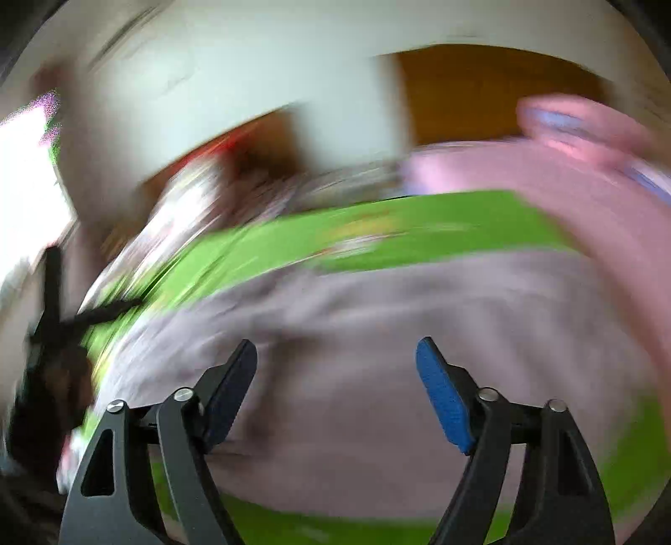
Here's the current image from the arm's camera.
[request] Do you think point (215, 86) or point (468, 191) is closer to the camera?
[reply] point (468, 191)
[request] From where this photo was taken, how far away is point (188, 253) (cm)? Leave out the unit.
[reply] 57.8
[request] Next: depth of point (292, 70) minus depth of point (324, 284). Answer in cm. Leave out the unit.
[reply] 82.0
[request] What is the direct line distance between point (188, 253) and point (468, 191) (cm)? Leave out the unit.
[reply] 65.7
[request] what depth is point (408, 107) at
Answer in cm. Leave out the unit.
[reply] 114.1
